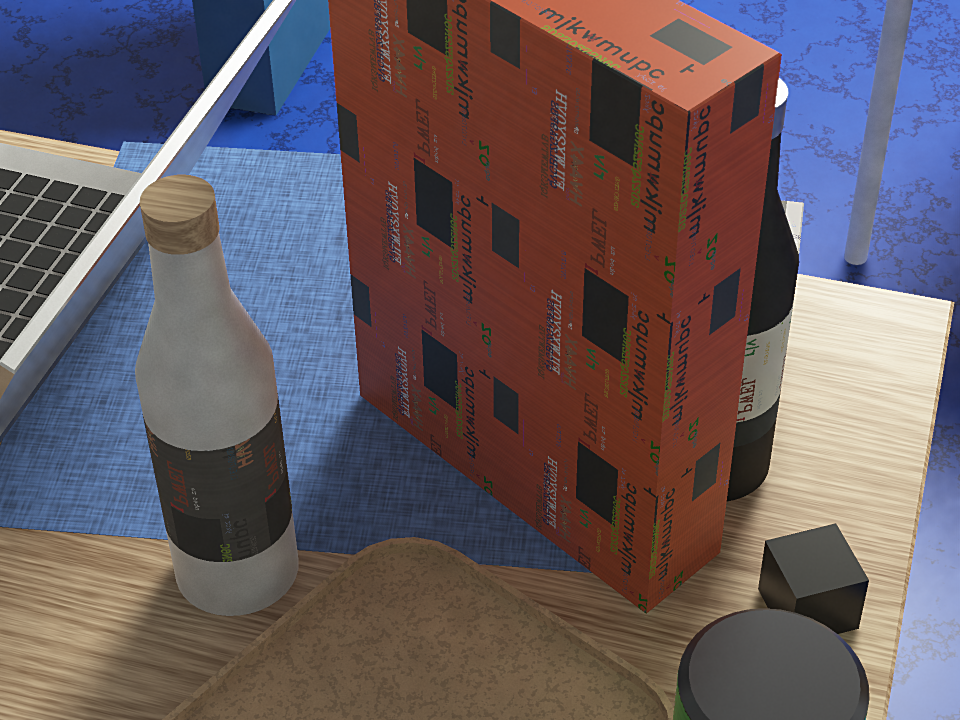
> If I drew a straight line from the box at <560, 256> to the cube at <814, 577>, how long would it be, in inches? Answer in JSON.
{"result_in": 7.8}
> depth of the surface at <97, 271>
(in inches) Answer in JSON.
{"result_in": 32.9}
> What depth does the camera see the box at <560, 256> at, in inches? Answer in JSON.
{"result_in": 30.4}
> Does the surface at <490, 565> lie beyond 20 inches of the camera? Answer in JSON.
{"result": true}
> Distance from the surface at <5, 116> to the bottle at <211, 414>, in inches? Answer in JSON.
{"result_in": 70.2}
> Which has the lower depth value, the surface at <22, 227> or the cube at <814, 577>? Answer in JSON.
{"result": "cube at <814, 577>"}
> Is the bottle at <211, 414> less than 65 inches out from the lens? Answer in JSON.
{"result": true}
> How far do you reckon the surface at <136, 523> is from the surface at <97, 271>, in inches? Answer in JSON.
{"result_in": 5.7}
